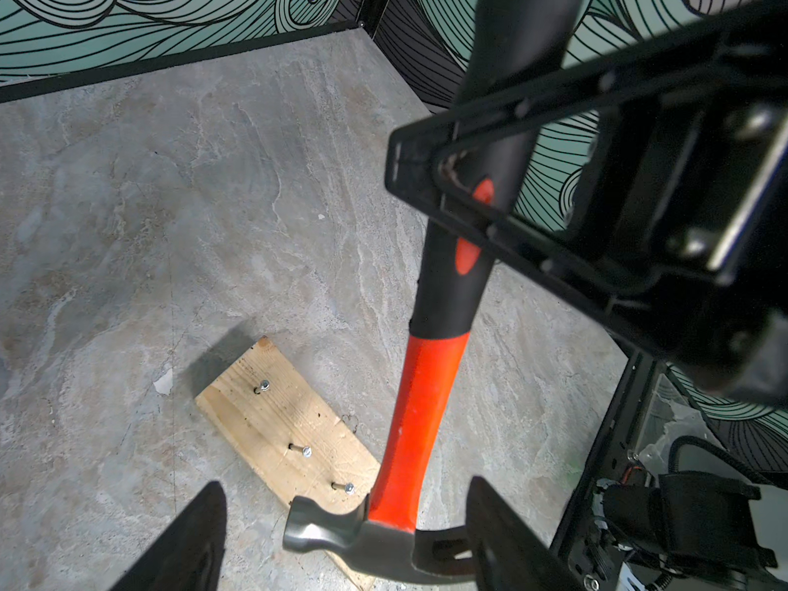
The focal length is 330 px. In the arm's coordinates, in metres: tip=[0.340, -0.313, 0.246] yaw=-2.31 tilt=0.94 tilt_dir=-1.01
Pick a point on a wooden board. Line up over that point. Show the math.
Wooden board: pixel (278, 417)
Going straight down, the gripper lands at: (261, 471)
Gap right in the picture: about 0.010 m
Gap up in the picture: about 0.038 m
Picture right, in the arm's axes = (cos(yaw), sin(yaw)) = (cos(-2.31), sin(-2.31)) = (-0.674, -0.739)
Picture up, in the arm's axes = (-sin(yaw), cos(yaw)) = (0.739, -0.674)
Move = gap right * picture right + gap up * picture up = 0.010 * (-0.674, -0.739) + 0.038 * (0.739, -0.674) = (0.021, -0.033) m
Goal = tip + move = (0.340, -0.313) + (0.021, -0.033) = (0.361, -0.346) m
Length of the move = sqrt(0.021^2 + (-0.033)^2) = 0.039 m
Lined up to begin with (within 0.02 m)? 0.039 >= 0.02, so no
